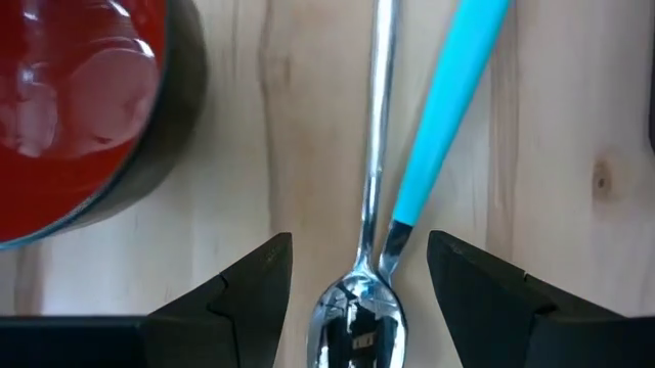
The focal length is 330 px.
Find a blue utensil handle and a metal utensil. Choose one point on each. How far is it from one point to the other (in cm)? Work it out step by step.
Blue utensil handle: pixel (478, 16), depth ≈ 12.8 cm
Metal utensil: pixel (358, 336), depth ≈ 12.9 cm
Gap across the image ≈ 13.4 cm
Depth gap = 12.9 − 12.8 = 0.1 cm
Total distance = √(gap across the image² + depth gap²) = √(13.4² + 0.1²) = 13.4 cm
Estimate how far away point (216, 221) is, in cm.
14.9
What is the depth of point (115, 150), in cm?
11.6
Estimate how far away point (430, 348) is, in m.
0.14
